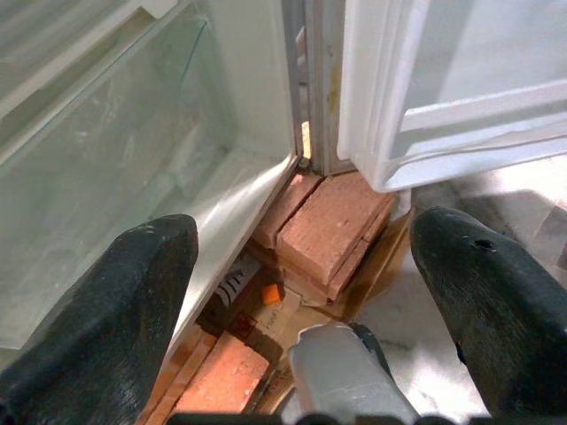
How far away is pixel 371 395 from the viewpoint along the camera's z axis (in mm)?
251

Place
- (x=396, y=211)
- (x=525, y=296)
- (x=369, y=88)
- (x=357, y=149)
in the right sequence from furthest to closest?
1. (x=396, y=211)
2. (x=357, y=149)
3. (x=369, y=88)
4. (x=525, y=296)

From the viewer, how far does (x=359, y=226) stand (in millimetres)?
539

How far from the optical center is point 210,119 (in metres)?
0.481

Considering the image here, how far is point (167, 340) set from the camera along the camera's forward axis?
0.277ft

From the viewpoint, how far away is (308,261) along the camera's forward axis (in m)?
0.532

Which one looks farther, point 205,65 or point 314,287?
point 314,287

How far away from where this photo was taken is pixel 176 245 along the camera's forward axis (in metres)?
0.082

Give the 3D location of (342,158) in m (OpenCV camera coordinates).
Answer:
(0.075, -0.069, 0.472)

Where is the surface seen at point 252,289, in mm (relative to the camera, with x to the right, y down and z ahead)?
(-61, 147, 688)

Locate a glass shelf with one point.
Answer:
[116, 177]

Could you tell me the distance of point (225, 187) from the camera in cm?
51.6

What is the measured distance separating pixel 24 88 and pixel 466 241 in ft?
1.009

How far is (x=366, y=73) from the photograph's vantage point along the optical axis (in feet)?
1.039

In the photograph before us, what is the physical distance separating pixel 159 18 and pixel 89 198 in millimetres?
191

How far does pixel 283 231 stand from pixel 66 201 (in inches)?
11.29

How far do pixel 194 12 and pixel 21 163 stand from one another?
0.214 m

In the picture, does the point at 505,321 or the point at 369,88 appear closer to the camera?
the point at 505,321
